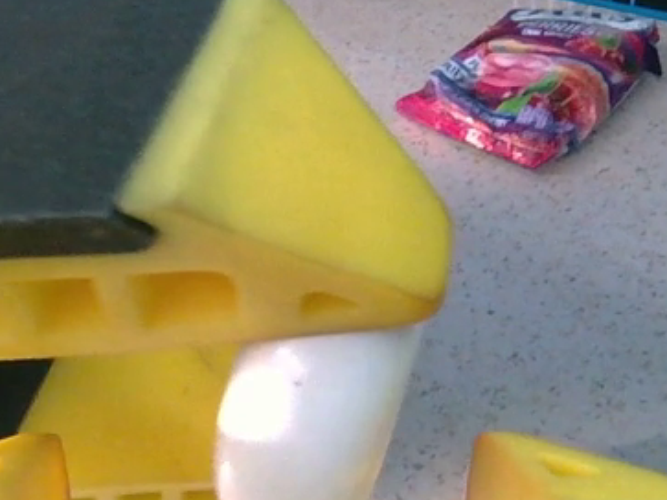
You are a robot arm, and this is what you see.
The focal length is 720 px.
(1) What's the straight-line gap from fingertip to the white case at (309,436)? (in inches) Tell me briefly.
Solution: Distance from the claw tips to the white case at (309,436) is estimated at 0.7 in.
